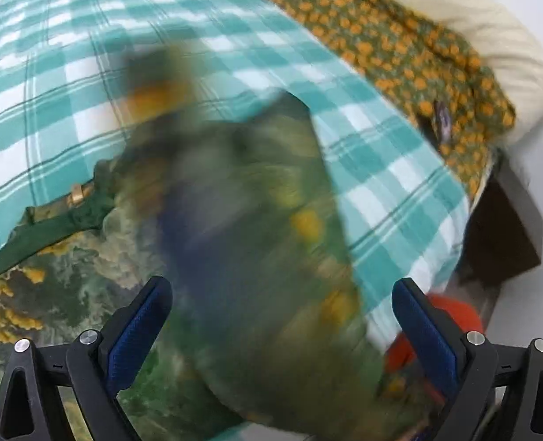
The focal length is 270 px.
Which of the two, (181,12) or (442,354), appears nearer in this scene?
(442,354)

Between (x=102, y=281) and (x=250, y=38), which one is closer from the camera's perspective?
(x=102, y=281)

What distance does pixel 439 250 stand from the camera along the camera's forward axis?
17.12 inches

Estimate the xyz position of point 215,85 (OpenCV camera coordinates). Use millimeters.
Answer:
(-105, -244, 439)

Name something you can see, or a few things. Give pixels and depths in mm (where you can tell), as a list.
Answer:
- teal checked bedsheet (18, 87)
- orange flowered blanket (393, 39): 679 mm
- dark cabinet (503, 228): 787 mm

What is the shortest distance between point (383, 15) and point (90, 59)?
945 millimetres

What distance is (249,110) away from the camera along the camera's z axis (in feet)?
1.43

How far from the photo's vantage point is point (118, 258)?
0.23m

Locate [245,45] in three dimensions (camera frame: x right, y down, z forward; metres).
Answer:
(-0.066, -0.410, 0.538)

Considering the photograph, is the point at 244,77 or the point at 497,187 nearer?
the point at 244,77

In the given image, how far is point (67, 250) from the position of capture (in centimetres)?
22.3

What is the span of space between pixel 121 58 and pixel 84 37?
16.0 centimetres

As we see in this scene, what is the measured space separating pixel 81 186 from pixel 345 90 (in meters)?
0.58

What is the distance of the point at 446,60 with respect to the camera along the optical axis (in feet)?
2.29

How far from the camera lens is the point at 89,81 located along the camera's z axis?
0.35 meters

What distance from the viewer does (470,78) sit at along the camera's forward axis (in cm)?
67.5

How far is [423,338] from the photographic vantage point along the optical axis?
7.8 centimetres

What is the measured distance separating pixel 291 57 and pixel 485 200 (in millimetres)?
906
